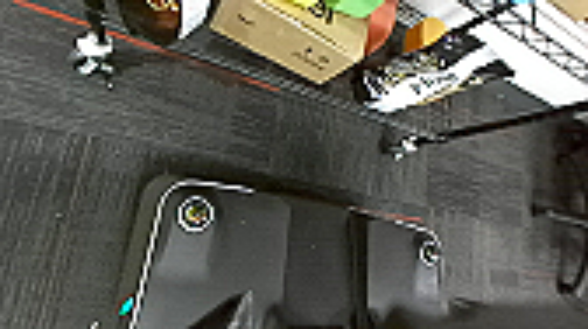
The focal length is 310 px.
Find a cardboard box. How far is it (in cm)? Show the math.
Location: (309, 40)
Opposite edges: (215, 21), (362, 56)
Span in pixels = sqrt((362 - 215)**2 + (56 - 21)**2) = 151 px
Real span ~ 27.9 cm
Distance from the camera = focal length * real span / span in pixels = 310 * 27.9 / 151 = 57.3 cm
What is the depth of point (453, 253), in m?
1.19
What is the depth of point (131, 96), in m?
0.74
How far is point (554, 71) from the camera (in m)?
1.24
